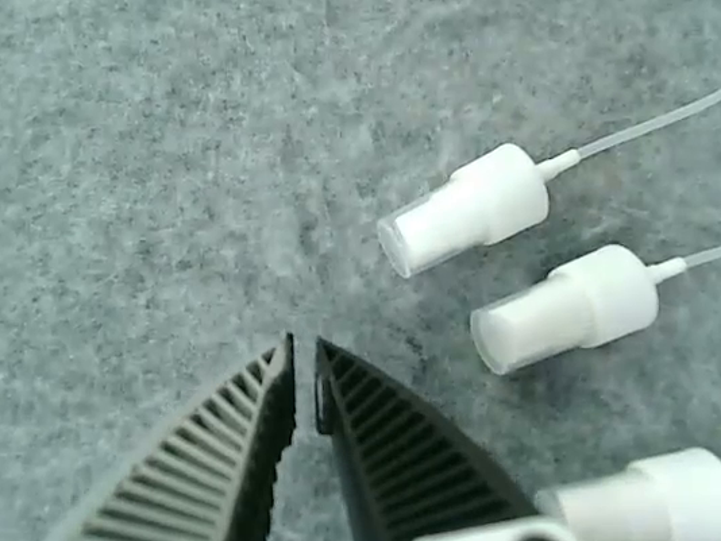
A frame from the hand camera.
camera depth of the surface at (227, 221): 16 centimeters.
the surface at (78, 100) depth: 18 centimeters.
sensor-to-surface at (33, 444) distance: 15 centimeters.
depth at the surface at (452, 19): 18 centimeters.
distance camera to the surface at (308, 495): 14 centimeters.
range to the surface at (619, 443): 15 centimeters.
